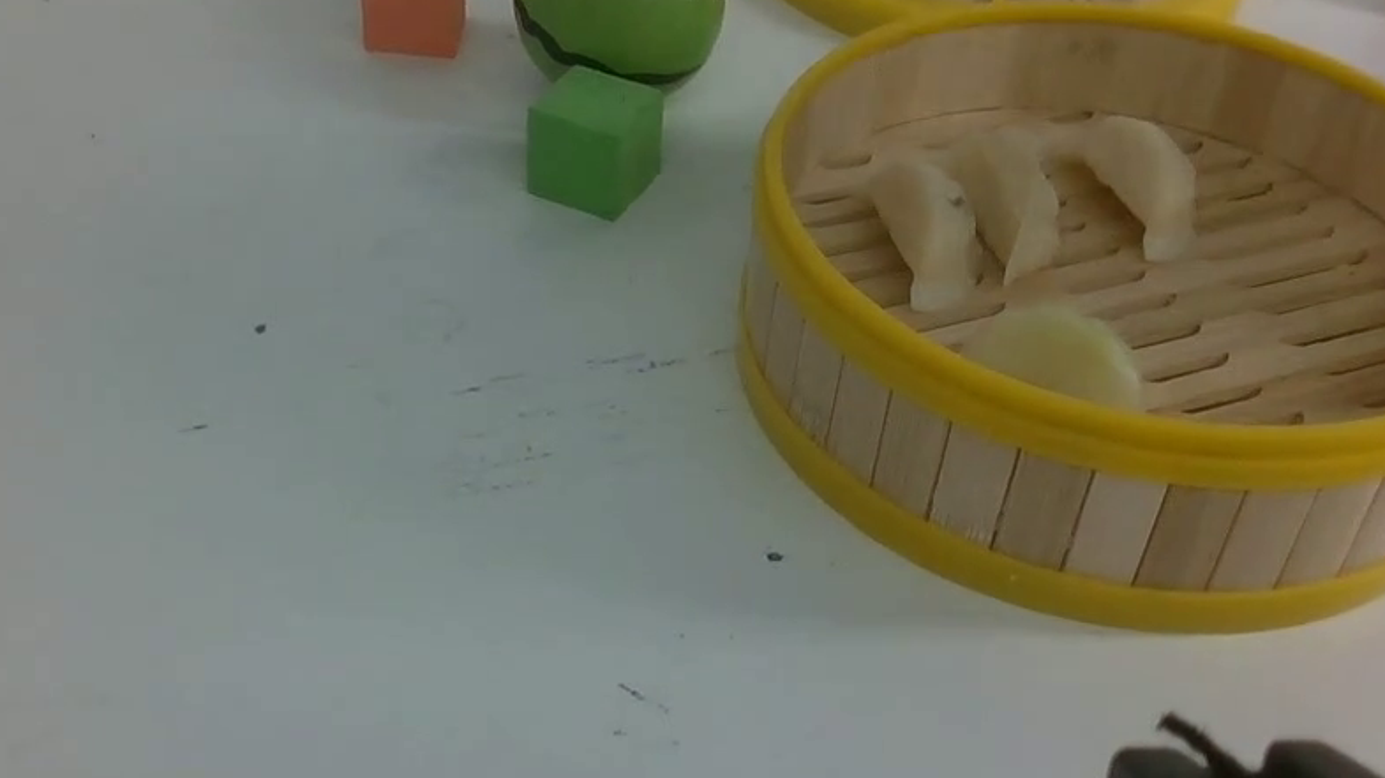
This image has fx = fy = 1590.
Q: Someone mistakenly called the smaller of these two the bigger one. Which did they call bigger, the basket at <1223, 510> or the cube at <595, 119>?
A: The cube
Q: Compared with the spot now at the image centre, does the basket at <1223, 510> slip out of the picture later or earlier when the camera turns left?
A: Earlier
